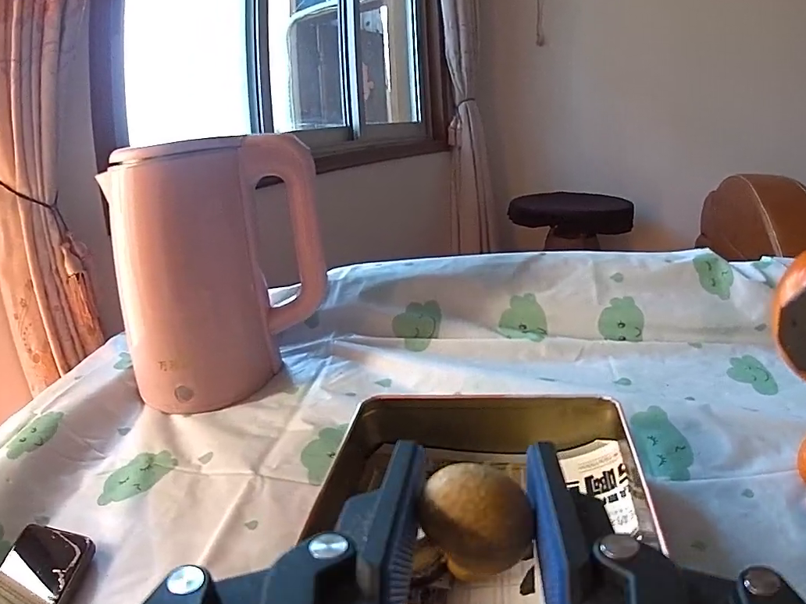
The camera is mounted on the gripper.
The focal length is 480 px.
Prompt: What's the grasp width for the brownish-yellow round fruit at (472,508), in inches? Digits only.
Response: 0.9

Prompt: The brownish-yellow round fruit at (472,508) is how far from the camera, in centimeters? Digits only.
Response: 9.5

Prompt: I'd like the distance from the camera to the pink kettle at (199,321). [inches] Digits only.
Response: 12.8

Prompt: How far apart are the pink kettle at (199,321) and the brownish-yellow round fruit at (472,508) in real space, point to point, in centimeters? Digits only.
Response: 31.5

